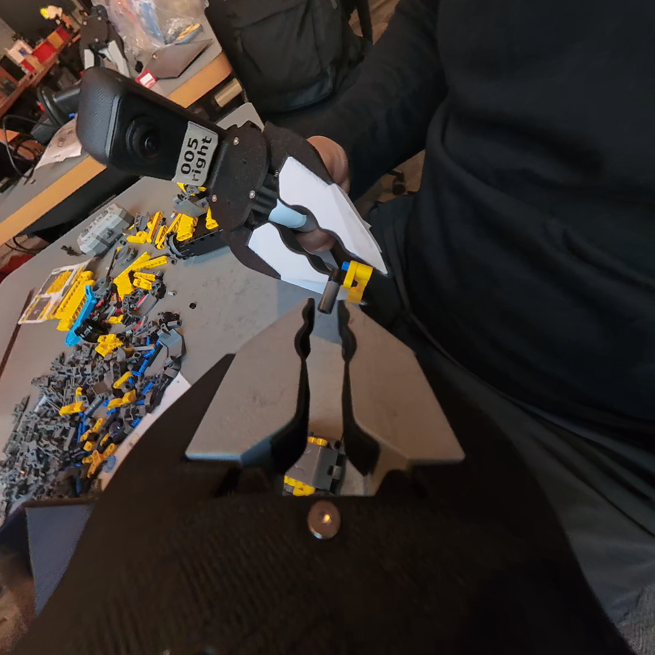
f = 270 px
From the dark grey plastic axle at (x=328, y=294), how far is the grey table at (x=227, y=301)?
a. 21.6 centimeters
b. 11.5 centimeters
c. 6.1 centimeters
a
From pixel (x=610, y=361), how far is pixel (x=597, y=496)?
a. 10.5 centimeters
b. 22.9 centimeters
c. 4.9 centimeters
a
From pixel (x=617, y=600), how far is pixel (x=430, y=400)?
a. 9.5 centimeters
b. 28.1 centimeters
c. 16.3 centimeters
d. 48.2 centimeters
b
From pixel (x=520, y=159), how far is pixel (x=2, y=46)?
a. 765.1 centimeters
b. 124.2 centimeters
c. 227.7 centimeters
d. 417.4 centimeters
a
